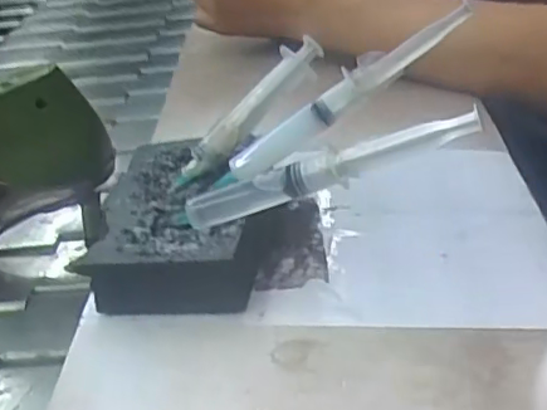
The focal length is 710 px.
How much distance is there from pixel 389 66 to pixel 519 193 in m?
0.128

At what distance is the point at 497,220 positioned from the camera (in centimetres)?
39.5

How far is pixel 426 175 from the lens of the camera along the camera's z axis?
1.402ft

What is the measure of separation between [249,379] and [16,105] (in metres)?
0.245

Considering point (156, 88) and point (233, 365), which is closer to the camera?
point (233, 365)

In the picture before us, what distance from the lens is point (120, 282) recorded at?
1.132 feet

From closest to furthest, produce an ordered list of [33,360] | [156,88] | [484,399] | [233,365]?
[484,399], [233,365], [33,360], [156,88]

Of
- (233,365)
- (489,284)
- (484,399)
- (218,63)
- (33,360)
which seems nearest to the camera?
(484,399)

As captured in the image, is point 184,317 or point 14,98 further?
point 14,98

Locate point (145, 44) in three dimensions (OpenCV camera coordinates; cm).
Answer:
(-16.2, -20.3, 89.9)

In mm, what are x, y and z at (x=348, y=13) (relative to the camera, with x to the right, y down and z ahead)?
(64, -162, 594)

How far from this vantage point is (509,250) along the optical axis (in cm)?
37.5

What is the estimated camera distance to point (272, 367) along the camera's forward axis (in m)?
0.317

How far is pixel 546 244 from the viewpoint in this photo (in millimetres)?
372

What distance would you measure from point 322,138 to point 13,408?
0.727ft

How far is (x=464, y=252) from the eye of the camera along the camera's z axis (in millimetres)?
377

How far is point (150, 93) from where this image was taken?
74.9 cm

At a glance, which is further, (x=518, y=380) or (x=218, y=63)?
(x=218, y=63)

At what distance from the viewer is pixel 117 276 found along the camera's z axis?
34.3 cm

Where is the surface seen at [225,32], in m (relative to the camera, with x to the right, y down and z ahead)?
(-0.043, -0.156, 0.640)

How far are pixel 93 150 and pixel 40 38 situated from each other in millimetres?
559

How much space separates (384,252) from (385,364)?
8.4 cm

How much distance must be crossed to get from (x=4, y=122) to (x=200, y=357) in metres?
0.218
